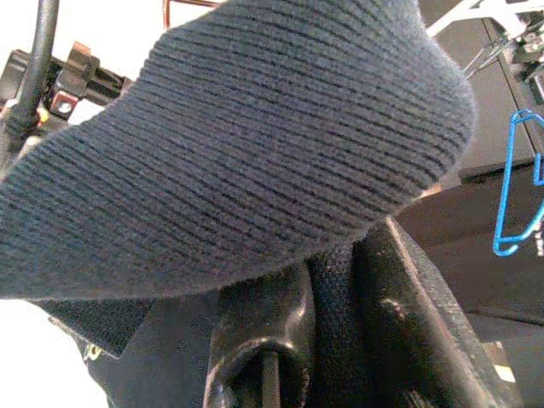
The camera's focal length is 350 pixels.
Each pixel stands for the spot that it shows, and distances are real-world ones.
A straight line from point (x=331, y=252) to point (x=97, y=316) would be 7.3 centimetres long.
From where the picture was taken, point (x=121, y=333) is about 9.9 centimetres away.
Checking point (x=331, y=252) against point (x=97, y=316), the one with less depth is point (x=331, y=252).
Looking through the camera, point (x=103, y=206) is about 5.5 centimetres away.
